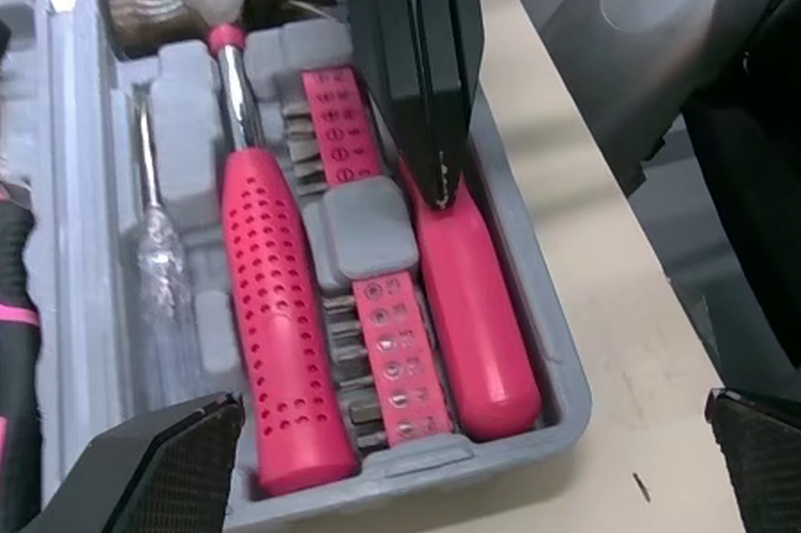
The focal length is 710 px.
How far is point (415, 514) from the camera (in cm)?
17.6
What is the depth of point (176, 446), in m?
0.077
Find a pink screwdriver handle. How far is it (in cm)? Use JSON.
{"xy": [301, 431], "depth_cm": 16.7}
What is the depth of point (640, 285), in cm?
20.6
